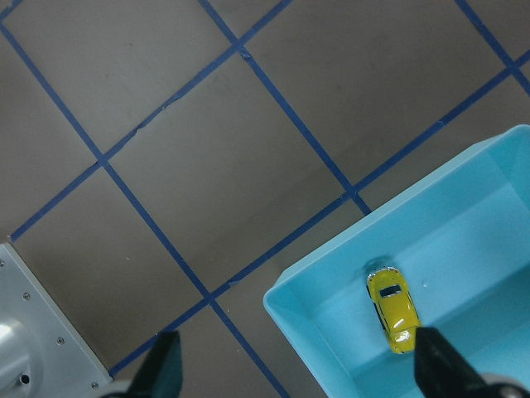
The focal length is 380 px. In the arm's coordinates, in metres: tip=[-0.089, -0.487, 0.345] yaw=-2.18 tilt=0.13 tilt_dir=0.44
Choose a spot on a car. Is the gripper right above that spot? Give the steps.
Car: pixel (387, 286)
Where the gripper would land: (307, 235)
Offset right in the image ≈ 0.096 m
Offset up in the image ≈ -0.059 m
Image right, in the arm's axes = (cos(yaw), sin(yaw)) = (cos(-2.18), sin(-2.18)) = (-0.572, -0.820)
Image up, in the arm's axes = (-sin(yaw), cos(yaw)) = (0.820, -0.572)
Move = offset right × image right + offset up × image up = 0.096 × (-0.572, -0.820) + (-0.059) × (0.820, -0.572) = (-0.103, -0.045) m
Target = tip + move = (-0.089, -0.487) + (-0.103, -0.045) = (-0.192, -0.532) m
Distance to move = √((-0.103)² + (-0.045)²) = 0.112 m
Lined up (within 0.02 m)? 0.112 ≥ 0.02, so no
